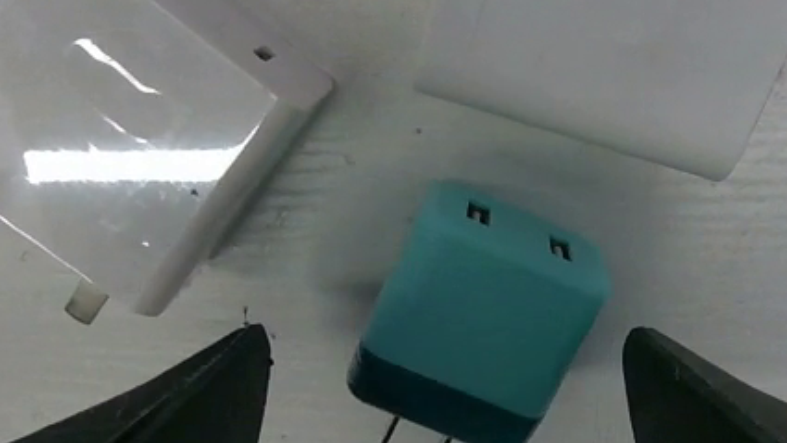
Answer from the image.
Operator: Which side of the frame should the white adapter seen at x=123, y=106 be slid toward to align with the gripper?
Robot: Right
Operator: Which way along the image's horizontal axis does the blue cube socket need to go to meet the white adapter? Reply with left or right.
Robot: Left
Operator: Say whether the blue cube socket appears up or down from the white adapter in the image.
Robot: Down
